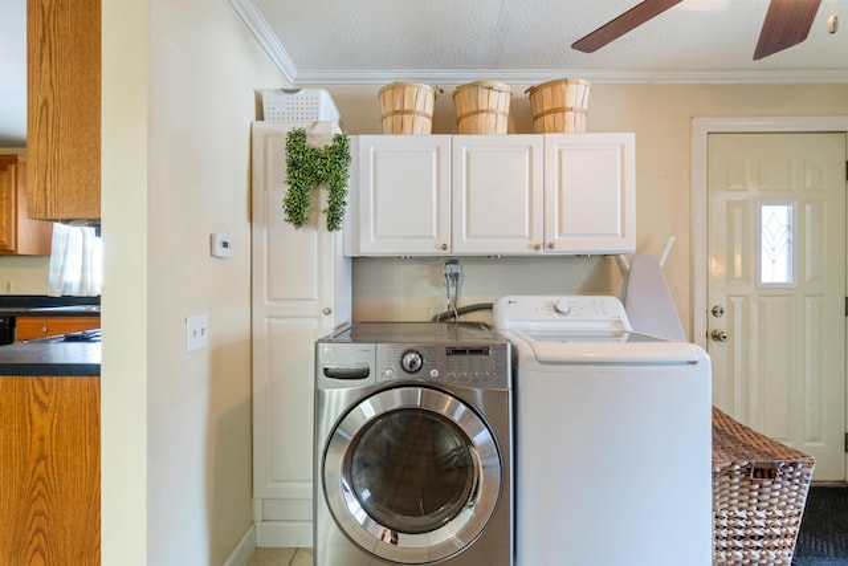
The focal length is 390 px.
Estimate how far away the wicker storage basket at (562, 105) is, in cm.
198.6
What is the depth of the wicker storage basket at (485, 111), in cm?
199.3
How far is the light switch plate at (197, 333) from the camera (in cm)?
137.0
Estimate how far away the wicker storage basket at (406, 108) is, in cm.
197.5
